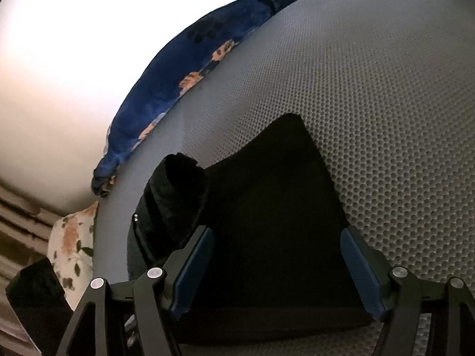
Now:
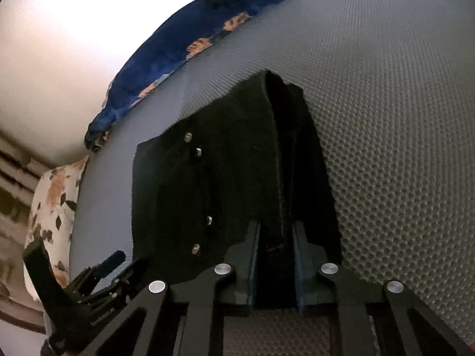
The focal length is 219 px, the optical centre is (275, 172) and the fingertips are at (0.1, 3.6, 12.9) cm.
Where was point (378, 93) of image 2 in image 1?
[373, 104]
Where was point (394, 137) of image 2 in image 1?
[395, 150]
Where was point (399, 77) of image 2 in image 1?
[390, 81]
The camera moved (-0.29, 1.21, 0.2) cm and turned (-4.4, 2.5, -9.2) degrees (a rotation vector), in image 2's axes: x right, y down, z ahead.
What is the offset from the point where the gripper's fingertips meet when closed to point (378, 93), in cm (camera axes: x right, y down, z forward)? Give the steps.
Same point in image 1: (373, 104)
Lens distortion: too large to triangulate
Depth: about 18.1 cm
Right of the camera: about 9.7 cm
Down from the camera: about -7.4 cm
From the fingertips = (right, down, depth) - fingertips = (9.7, -7.4, 18.1) - (0.1, 3.6, 12.9) = (9.6, -11.0, 5.2) cm
Is that point where the fingertips would close? no
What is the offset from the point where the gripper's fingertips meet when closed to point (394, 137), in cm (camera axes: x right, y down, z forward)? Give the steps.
Same point in image 1: (395, 150)
Lens distortion: too large to triangulate
Depth: about 15.8 cm
Right of the camera: about 9.6 cm
Down from the camera: about -2.8 cm
From the fingertips = (right, down, depth) - fingertips = (9.6, -2.8, 15.8) - (0.1, 3.6, 12.9) = (9.5, -6.4, 2.9) cm
Is that point where the fingertips would close? no
